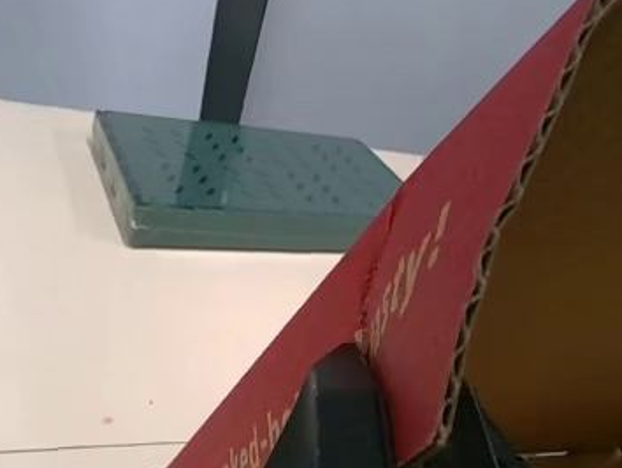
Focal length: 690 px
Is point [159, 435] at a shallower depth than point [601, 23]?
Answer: no
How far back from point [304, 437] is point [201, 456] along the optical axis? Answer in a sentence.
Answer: Point [201, 456] sits 116 mm further back.
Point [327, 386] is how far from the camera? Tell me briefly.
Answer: About 76 mm from the camera.
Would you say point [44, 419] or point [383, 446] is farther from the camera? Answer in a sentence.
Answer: Point [44, 419], it's more distant.
